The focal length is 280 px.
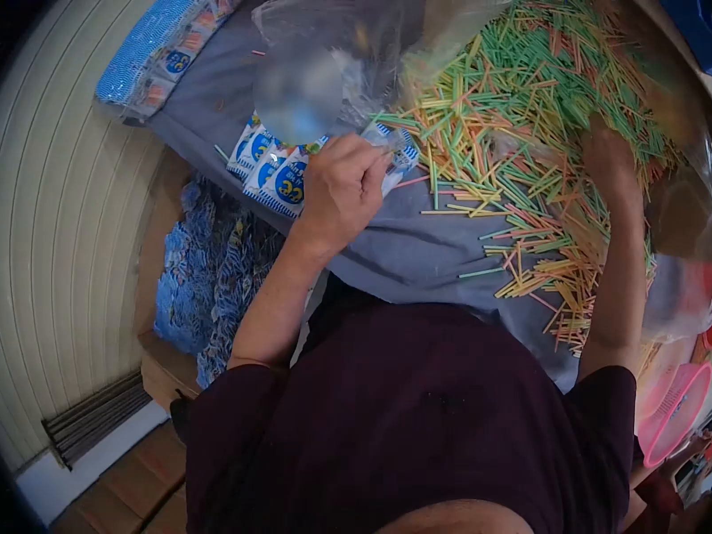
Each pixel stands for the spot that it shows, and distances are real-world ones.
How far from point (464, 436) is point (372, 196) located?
1.000ft

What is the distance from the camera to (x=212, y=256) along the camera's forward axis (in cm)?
67.5

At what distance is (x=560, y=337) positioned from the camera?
32.3 cm

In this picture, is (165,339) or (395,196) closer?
(395,196)

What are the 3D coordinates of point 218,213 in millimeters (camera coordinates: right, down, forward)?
(-368, -142, 655)

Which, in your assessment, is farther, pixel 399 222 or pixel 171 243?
pixel 171 243

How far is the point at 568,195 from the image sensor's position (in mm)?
289

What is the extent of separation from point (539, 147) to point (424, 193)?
0.18 meters

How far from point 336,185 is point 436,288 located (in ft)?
0.59

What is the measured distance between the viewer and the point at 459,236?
0.33m

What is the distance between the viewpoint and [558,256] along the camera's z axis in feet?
1.01

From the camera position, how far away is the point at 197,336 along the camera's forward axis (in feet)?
2.31

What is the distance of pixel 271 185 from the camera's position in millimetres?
314

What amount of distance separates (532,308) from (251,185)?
41.5cm

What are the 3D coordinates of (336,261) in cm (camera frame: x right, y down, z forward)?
(-2.5, -0.7, 35.3)

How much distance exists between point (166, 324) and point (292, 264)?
711mm

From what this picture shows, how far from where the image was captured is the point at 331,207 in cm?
24.5

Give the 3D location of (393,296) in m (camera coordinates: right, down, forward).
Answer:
(0.047, 0.037, 0.336)

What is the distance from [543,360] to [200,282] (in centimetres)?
81.4

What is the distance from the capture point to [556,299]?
1.060 feet
